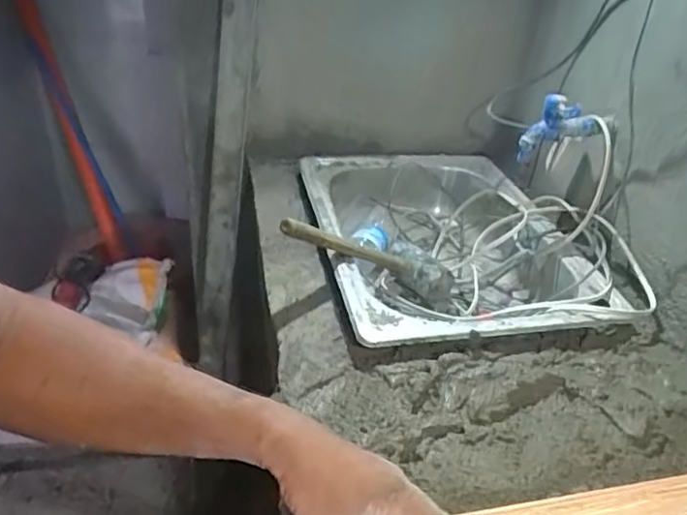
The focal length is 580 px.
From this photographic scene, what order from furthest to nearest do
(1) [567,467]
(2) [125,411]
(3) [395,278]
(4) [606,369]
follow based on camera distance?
(3) [395,278]
(4) [606,369]
(1) [567,467]
(2) [125,411]

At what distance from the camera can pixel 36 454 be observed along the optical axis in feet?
5.164

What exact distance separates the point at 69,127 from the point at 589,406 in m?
1.941

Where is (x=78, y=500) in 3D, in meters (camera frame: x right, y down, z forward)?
(-0.673, 0.622, 1.532)

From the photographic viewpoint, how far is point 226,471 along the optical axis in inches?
59.11

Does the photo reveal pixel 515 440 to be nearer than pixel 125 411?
No

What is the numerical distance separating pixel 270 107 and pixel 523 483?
2.696 ft

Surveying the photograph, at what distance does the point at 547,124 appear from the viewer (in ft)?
2.805

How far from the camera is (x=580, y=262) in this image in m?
0.894

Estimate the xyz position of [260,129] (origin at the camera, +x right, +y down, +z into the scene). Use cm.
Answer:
(-16.2, -25.2, 115.7)

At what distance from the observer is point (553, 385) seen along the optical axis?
667mm

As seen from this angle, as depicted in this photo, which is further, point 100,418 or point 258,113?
point 258,113

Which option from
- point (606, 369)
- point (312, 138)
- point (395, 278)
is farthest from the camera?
point (312, 138)

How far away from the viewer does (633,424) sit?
61.7 centimetres

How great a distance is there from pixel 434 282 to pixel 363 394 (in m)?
0.334

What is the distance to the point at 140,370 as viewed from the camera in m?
0.409

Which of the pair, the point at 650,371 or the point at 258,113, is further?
the point at 258,113

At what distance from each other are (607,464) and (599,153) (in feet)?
1.819

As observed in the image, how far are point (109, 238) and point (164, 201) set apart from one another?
14.19 inches

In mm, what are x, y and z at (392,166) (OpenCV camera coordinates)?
(98, -179, 1149)

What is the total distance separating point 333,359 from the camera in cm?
70.7

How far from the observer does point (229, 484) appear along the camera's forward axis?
1.494m

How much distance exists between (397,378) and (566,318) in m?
0.262
